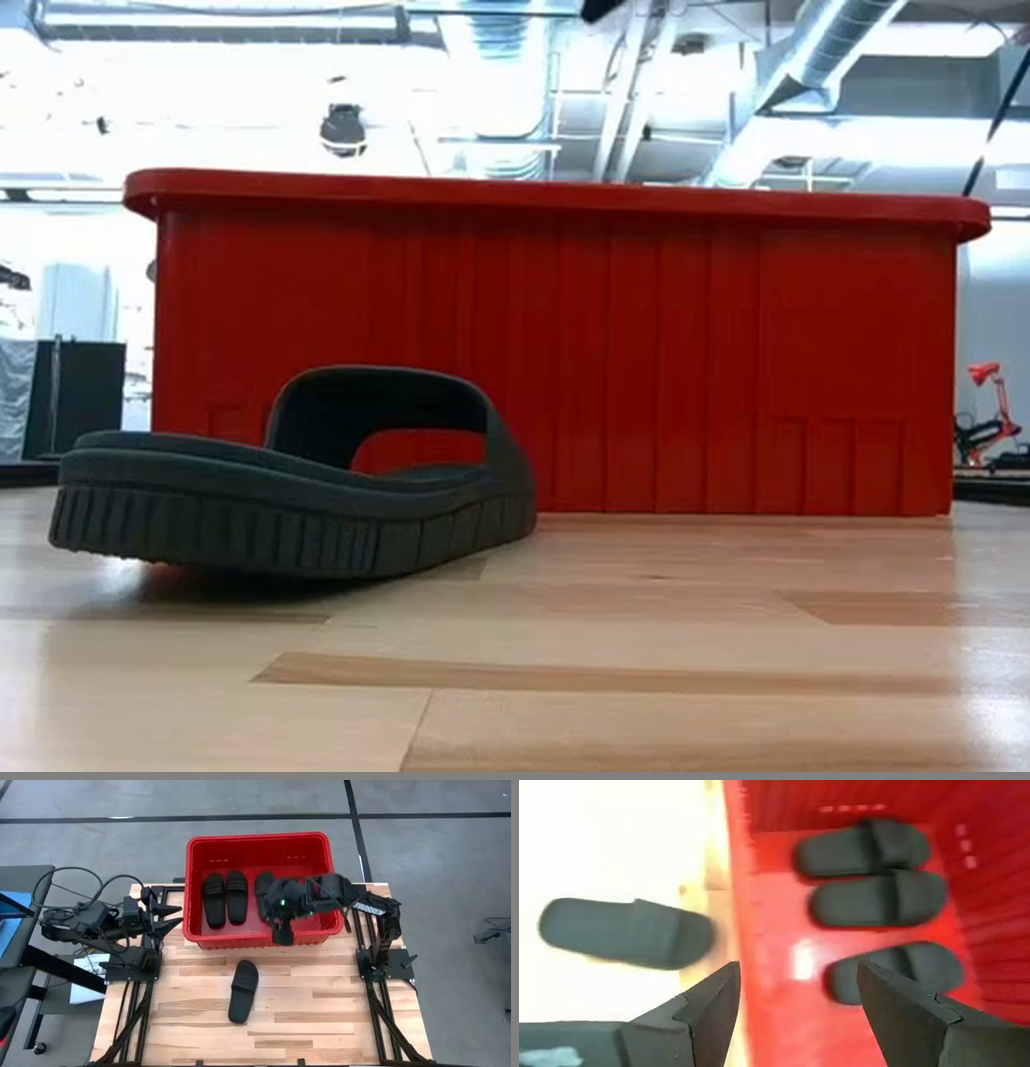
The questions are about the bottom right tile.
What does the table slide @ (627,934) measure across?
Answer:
3.3 inches
